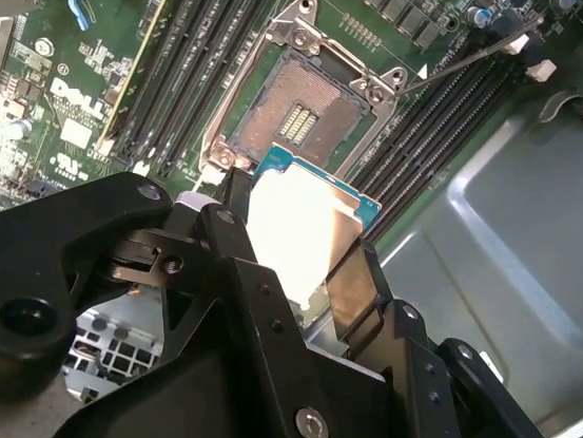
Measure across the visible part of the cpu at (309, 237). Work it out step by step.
Actual size ≈ 3.9 cm
Endpoints: (250, 201), (343, 257)
Apparent size = √((343 - 250)² + (257 - 201)²) = 109 px
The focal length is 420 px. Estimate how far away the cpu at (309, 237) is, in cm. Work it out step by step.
Distance = focal length × actual size / apparent size = 420 × 3.9 / 109 = 15.0 cm
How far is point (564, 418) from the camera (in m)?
0.124
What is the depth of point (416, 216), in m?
0.246
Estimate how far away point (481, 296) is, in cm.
18.2
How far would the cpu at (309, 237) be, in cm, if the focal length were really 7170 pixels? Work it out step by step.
Distance = focal length × actual size / apparent size = 7170 × 3.9 / 109 = 256.5 cm
